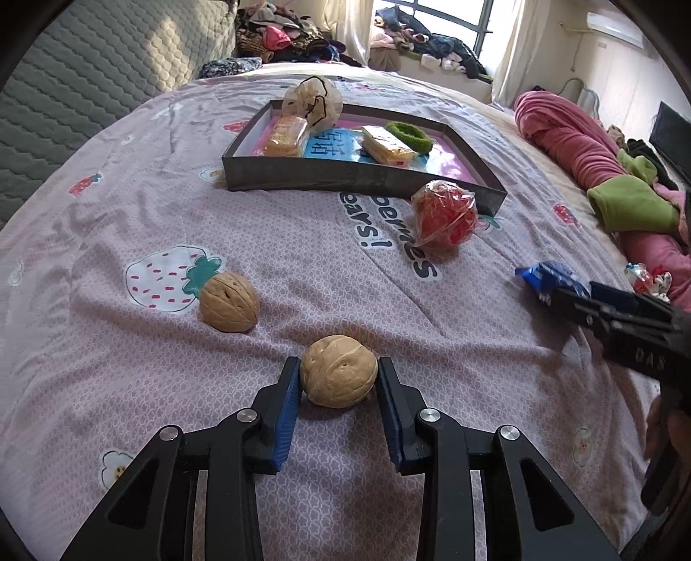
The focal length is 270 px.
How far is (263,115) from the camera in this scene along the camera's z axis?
1.010 feet

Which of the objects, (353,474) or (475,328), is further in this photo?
(475,328)

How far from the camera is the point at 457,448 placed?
2.41 inches

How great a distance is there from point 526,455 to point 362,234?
181 millimetres

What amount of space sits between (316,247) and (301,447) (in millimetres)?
129

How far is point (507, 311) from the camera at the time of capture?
0.535 feet

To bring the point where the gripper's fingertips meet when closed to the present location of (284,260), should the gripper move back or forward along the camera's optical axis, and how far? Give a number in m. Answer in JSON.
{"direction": "forward", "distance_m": 0.042}

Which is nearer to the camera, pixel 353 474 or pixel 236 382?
pixel 353 474

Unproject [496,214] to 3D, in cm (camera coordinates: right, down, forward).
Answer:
(18.1, -9.5, 26.2)

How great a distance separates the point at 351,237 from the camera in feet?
0.651

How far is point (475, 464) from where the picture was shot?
0.062m

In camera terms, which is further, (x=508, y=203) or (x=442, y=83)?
(x=442, y=83)

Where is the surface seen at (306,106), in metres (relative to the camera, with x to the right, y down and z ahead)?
(-0.048, -0.260, 0.296)

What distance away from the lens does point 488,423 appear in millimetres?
111

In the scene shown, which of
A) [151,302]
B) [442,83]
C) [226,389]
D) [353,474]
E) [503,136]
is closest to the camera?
[353,474]

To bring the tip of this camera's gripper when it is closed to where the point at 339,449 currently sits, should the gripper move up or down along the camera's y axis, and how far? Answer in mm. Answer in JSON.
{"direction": "down", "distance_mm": 31}

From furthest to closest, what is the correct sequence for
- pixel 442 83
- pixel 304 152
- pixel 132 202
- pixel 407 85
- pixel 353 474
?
pixel 442 83 → pixel 407 85 → pixel 304 152 → pixel 132 202 → pixel 353 474

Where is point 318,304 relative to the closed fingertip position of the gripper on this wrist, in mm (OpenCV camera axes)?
(-13, -30, 22)

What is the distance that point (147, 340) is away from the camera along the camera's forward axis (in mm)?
121

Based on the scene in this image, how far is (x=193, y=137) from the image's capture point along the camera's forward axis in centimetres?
29.3

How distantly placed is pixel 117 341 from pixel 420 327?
0.597ft

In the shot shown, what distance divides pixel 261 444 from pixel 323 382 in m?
0.037

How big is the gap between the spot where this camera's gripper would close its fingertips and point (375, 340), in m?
0.023

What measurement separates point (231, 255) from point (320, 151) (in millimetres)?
193

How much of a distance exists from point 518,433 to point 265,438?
80mm

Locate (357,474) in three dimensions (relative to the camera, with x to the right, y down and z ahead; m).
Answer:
(0.007, 0.075, 0.093)

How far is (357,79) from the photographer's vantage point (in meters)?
0.790
